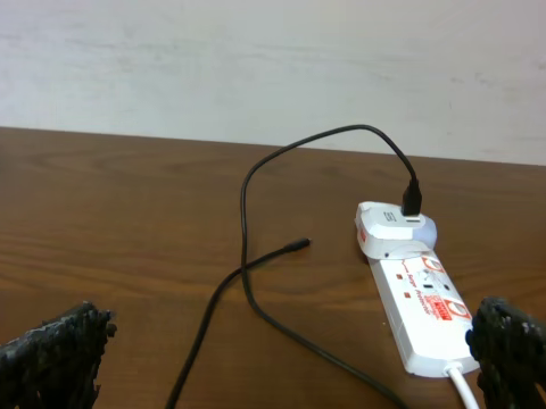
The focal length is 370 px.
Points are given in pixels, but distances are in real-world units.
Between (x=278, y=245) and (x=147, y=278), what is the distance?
135mm

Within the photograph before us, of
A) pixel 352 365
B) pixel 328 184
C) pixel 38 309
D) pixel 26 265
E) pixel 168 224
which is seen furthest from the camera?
pixel 328 184

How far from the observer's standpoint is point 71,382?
82mm

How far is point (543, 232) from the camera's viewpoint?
17.63 inches

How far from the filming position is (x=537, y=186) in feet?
1.825

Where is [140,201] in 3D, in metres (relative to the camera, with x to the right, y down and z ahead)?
(-0.162, -0.004, 0.455)

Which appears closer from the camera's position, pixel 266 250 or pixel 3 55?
pixel 266 250

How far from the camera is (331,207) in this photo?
18.47 inches

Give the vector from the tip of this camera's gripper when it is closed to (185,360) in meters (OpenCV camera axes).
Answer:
(-0.066, 0.081, 0.178)

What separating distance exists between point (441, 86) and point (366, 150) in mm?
150

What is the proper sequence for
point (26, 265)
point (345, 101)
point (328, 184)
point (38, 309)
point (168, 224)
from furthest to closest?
point (345, 101)
point (328, 184)
point (168, 224)
point (26, 265)
point (38, 309)

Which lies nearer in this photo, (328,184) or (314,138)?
(328,184)

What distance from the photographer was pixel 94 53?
548 mm

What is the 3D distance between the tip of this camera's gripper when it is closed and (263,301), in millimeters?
239

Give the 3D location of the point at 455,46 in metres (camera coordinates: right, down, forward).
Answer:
(0.270, -0.235, 0.536)

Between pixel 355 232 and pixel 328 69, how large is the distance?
272 millimetres

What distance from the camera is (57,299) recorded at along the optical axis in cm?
31.7

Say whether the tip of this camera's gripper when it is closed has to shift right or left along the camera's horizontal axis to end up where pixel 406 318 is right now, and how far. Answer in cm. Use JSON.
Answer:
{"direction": "right", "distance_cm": 10.3}

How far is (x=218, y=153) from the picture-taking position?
1.920ft

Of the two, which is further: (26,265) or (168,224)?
(168,224)

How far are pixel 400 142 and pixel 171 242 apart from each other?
1.368 ft

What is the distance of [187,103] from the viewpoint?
23.10 inches

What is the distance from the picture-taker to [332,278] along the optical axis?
357 millimetres

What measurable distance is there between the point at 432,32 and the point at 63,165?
564 mm

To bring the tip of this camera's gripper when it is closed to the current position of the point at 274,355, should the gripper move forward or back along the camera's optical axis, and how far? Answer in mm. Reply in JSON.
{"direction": "forward", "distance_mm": 186}

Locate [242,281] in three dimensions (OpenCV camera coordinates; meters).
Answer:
(-0.028, 0.071, 0.344)

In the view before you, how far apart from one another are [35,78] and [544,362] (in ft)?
2.255
